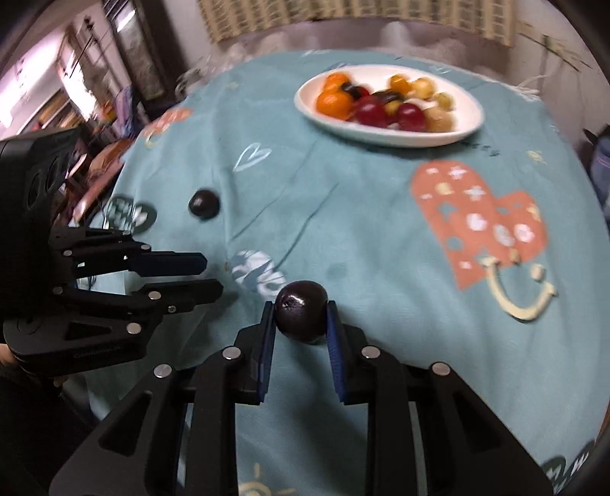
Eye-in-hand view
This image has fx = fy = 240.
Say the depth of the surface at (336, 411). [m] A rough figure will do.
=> Roughly 0.12 m from the viewpoint.
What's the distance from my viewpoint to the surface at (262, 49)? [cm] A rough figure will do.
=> It's 91 cm away.
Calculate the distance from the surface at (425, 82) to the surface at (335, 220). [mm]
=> Looks like 275 mm.
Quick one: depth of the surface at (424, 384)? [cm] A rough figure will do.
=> 6 cm.
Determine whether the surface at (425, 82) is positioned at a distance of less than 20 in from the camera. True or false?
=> True.
